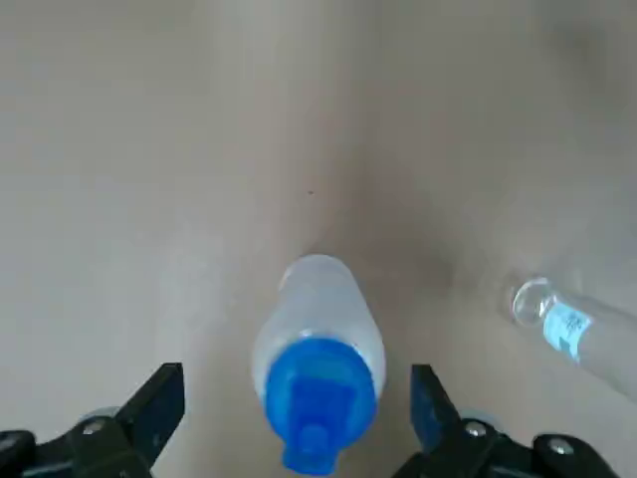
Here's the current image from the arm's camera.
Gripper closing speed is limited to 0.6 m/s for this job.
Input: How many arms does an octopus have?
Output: Eight arms.
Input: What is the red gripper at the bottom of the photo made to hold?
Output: The gripper is black, not red; its purpose isn't shown.
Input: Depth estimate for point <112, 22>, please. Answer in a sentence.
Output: The distance between the lens and point <112, 22> is 16.4 inches.
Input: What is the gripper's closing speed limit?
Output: The gripper's closing speed limit is 0.6 m/s.
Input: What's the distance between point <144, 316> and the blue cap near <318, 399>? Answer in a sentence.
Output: The distance from point <144, 316> to the blue cap near <318, 399> is 14.0 inches.
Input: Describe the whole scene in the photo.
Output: Two black gripper fingers reach in from the bottom corners over a plain, pale surface. Between them is a whitish bottle with a blue top, and a clear bottle with a label lies off to the right.
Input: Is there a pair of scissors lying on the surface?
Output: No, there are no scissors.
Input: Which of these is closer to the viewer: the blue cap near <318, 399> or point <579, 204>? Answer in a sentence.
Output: Comparing the blue cap near <318, 399> with point <579, 204>, the nearer to the camera is the blue cap near <318, 399>.
